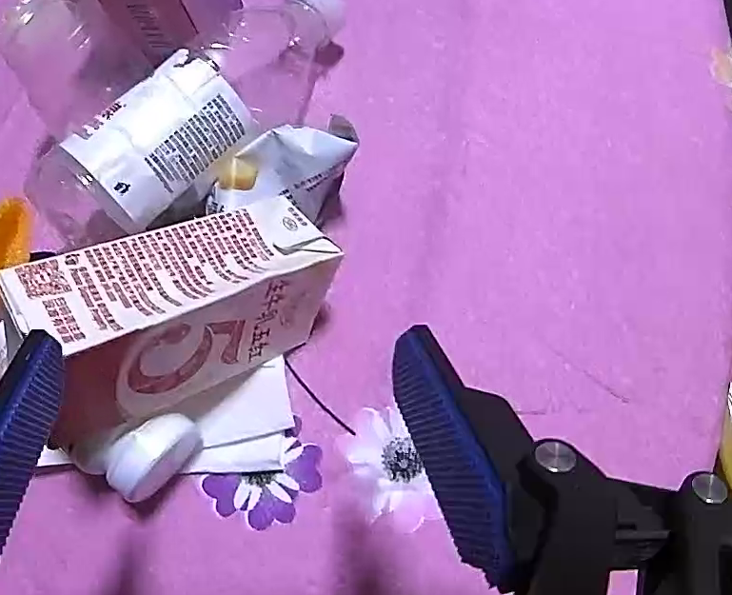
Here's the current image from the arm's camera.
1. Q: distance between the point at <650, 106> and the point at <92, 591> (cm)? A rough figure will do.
Roughly 32 cm.
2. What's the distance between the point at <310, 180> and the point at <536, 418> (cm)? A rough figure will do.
Roughly 13 cm.
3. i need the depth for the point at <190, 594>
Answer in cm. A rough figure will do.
Roughly 20 cm.
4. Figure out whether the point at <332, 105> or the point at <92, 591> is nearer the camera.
The point at <92, 591>.
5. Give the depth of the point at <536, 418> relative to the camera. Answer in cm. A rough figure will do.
Roughly 21 cm.
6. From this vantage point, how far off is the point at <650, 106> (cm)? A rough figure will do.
Roughly 25 cm.
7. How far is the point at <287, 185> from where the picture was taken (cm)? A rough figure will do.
Roughly 23 cm.
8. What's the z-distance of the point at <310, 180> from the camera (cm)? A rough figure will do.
Roughly 23 cm.
